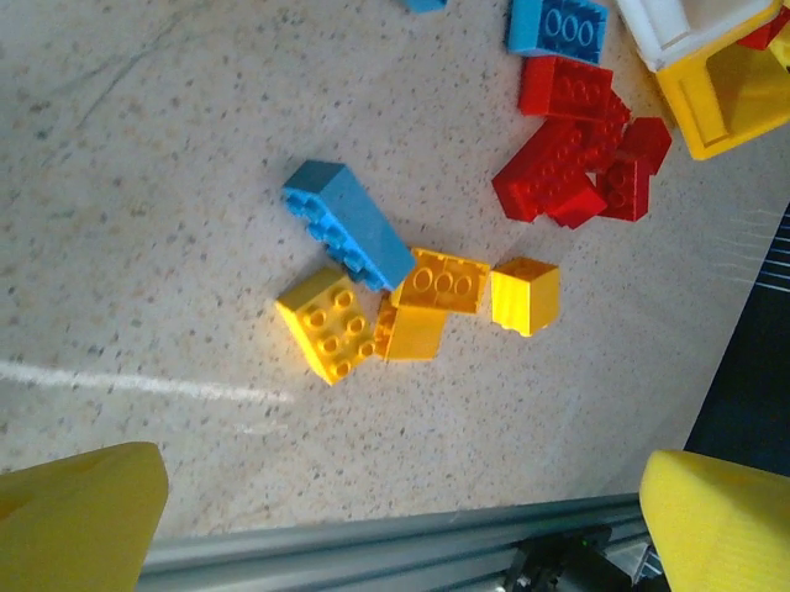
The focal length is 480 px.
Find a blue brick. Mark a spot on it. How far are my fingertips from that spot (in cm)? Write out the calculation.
Where the fingertips would meet: pixel (401, 471), depth ≈ 9.3 cm
Blue brick: pixel (348, 222), depth ≈ 20.4 cm
Ahead = object depth − fingertip depth = 20.4 − 9.3 = 11.1 cm
Right of the fingertips ≈ -2.1 cm
Down from the fingertips ≈ -6.5 cm
Total distance = √(ahead² + right² + down²) = √(11.1² + (-2.1)² + (-6.5)²) = 13.0 cm
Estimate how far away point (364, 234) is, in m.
0.211
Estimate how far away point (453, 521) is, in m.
0.386
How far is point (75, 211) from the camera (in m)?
0.170
